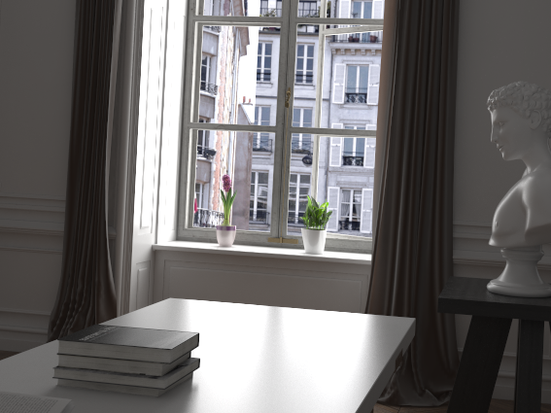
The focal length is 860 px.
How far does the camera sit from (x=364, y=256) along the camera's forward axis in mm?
5488

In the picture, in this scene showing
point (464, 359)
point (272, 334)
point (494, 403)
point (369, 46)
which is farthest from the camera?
point (369, 46)

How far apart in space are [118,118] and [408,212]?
1887mm

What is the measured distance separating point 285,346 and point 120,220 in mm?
3058

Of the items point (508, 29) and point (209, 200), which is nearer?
point (508, 29)

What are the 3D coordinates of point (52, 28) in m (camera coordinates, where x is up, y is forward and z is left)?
(1.11, 5.45, 1.38)

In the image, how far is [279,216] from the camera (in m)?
5.80

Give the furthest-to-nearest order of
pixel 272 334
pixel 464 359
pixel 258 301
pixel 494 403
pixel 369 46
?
pixel 369 46
pixel 258 301
pixel 494 403
pixel 464 359
pixel 272 334

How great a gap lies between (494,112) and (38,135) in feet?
9.99

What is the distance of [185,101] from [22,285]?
5.21 ft

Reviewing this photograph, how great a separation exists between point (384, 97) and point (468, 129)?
1.69 ft

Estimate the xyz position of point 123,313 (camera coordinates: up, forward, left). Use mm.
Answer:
(-649, 5372, 919)

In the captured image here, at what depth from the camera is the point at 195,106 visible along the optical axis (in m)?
6.07

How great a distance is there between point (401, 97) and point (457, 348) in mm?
1436

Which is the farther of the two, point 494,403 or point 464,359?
point 494,403

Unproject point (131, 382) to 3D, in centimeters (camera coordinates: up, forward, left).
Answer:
(-37, 188, 30)

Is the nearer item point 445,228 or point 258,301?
point 445,228

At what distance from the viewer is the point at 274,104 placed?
8.69 meters

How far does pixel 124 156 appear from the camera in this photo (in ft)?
17.4

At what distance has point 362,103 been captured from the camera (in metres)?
8.53

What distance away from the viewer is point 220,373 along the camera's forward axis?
6.89 ft

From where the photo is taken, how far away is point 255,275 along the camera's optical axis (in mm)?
5524

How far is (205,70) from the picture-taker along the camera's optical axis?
872 cm
